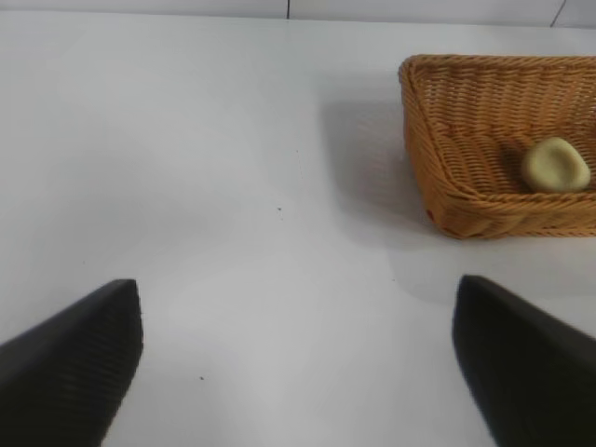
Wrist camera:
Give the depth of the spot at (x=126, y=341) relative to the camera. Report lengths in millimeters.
Roughly 113 mm from the viewpoint.
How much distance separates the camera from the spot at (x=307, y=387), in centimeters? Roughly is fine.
It's about 35 cm away.
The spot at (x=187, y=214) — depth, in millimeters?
About 447 mm from the camera.
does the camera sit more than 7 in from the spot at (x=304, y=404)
yes
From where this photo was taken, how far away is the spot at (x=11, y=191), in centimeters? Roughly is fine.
It's about 45 cm away.
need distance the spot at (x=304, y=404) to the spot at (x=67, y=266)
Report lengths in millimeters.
About 225 mm apart.
